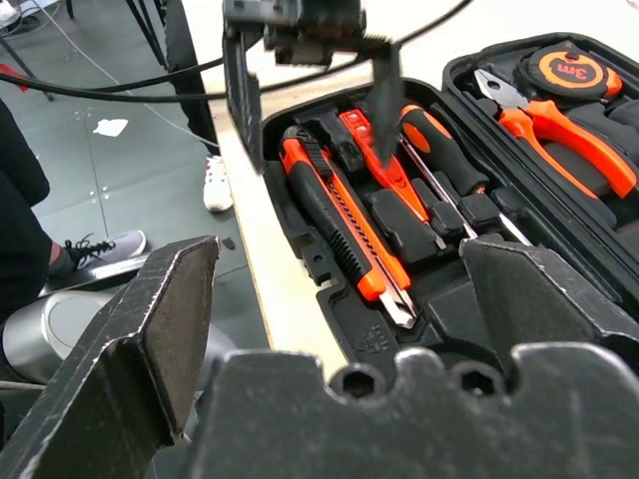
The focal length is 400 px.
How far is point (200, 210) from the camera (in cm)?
117.7
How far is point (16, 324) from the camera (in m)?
0.35
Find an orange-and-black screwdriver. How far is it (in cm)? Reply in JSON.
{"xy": [377, 274], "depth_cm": 20.3}
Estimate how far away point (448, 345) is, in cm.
18.8
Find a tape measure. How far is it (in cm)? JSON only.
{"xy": [562, 70], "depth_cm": 28.4}
